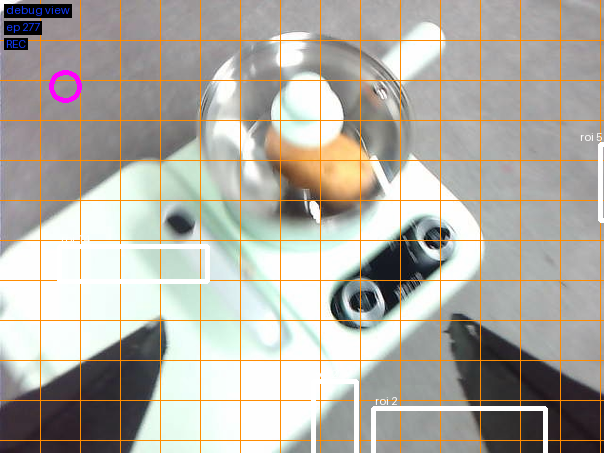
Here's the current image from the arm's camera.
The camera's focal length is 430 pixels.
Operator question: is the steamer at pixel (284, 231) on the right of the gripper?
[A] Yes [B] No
[B] No
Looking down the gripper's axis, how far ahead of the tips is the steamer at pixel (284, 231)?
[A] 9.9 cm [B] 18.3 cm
[B] 18.3 cm
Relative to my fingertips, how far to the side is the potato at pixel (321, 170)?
0.8 cm right
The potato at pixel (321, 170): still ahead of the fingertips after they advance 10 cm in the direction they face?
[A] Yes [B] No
[A] Yes
